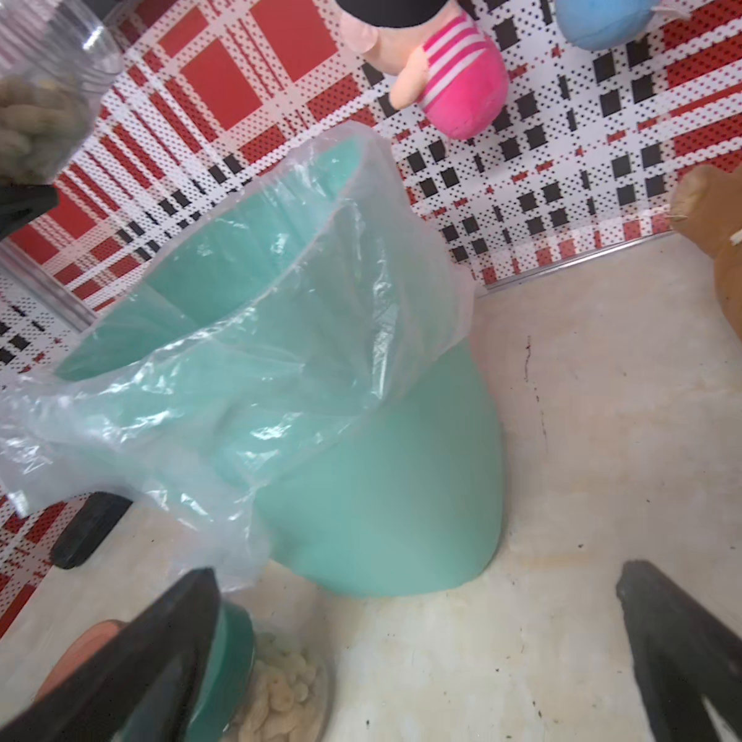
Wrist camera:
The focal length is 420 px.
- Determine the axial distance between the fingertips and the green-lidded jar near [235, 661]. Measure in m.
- 0.084 metres or so.
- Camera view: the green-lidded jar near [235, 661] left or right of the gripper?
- It's left for the green-lidded jar near [235, 661].
